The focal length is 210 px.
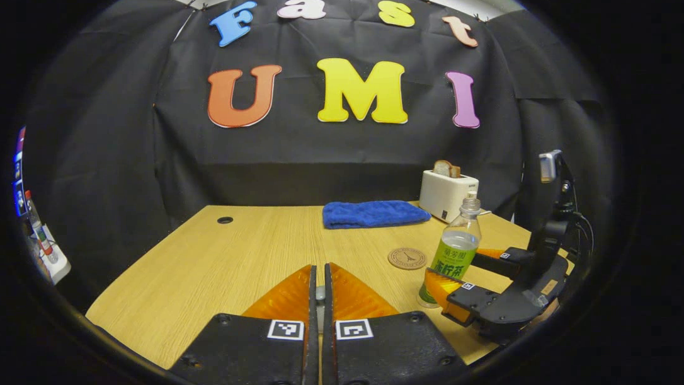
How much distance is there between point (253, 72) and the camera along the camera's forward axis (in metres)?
0.572

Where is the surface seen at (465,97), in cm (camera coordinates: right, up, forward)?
(53.8, 43.7, 64.5)

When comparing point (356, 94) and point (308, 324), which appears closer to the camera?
point (308, 324)

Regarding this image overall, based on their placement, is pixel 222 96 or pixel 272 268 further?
pixel 222 96

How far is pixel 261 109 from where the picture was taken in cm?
60.6

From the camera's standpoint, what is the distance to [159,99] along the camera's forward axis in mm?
481

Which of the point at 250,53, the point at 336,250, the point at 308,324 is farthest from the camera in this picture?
the point at 250,53

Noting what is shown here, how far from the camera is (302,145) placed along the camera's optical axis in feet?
2.118

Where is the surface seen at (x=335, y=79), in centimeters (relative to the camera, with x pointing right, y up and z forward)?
(-1.1, 45.2, 60.7)

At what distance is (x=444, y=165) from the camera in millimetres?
583

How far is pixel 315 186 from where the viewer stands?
2.255 feet

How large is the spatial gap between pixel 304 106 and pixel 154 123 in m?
0.635

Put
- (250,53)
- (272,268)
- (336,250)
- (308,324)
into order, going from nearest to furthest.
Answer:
(308,324) < (272,268) < (336,250) < (250,53)

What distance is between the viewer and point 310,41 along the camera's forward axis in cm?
56.1

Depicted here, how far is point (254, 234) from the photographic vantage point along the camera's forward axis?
0.487 meters

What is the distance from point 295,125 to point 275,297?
63.9cm

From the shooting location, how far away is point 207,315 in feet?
0.641

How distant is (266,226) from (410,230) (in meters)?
0.409

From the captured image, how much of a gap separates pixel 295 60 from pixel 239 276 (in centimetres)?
78.6

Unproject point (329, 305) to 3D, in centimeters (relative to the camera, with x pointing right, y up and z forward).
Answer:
(-0.4, -6.7, 9.1)

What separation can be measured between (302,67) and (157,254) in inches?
31.63

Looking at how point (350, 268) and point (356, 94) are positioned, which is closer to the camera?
point (350, 268)

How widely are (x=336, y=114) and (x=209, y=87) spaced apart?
0.516 meters
